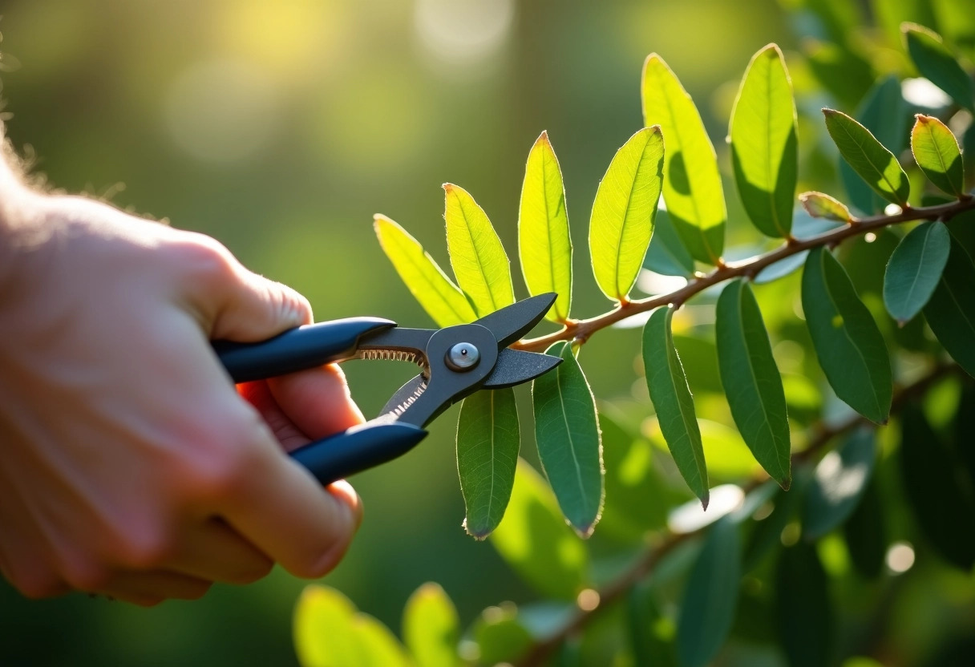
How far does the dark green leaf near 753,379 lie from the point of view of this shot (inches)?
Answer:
11.8 in
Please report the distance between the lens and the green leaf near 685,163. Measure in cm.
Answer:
31.5 cm
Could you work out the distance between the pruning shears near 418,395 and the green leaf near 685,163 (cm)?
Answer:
9.8 cm
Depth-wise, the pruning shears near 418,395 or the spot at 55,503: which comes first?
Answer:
the spot at 55,503
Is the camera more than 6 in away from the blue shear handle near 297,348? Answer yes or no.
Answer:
yes
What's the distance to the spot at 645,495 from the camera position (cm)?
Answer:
38.9 cm
